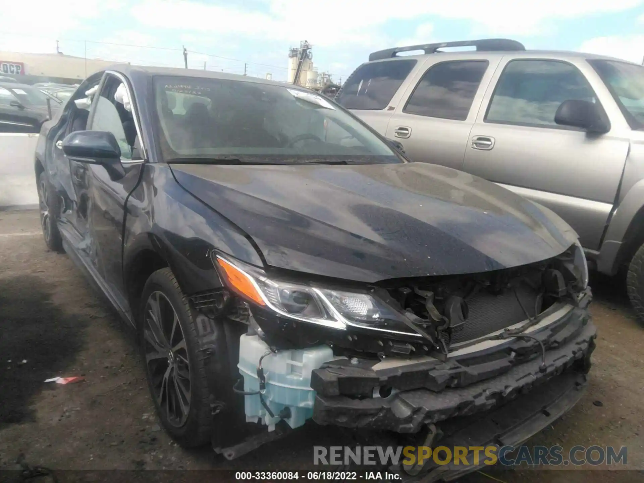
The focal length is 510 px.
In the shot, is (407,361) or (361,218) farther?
(361,218)

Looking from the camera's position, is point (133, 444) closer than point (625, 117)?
Yes

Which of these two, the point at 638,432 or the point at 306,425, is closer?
the point at 306,425

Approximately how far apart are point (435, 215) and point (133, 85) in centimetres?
183

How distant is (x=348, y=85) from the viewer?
6.01 meters

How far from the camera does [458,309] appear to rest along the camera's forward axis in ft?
6.04

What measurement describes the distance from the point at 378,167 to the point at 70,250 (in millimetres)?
2476

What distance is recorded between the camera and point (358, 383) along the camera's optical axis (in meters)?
1.62

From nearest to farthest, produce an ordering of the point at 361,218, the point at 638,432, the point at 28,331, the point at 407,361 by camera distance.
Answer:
1. the point at 407,361
2. the point at 361,218
3. the point at 638,432
4. the point at 28,331

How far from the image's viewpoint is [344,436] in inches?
69.9

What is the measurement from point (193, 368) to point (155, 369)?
580mm

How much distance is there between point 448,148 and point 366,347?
337 cm

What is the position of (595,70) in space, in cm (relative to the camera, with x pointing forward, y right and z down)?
(401, 213, -133)

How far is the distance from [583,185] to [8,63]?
54.2 meters

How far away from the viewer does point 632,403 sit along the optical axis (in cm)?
282

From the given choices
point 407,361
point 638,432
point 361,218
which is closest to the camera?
point 407,361

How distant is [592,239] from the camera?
3.74 meters

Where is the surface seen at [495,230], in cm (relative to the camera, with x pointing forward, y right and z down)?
(216, 73, -4)

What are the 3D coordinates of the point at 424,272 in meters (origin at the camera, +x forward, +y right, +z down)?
(1.79, 0.36, 0.11)

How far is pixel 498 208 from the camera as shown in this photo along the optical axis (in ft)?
8.07

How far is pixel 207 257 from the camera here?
1.91 meters

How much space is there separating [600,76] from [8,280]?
503cm

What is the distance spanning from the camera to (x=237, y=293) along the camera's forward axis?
5.85 feet
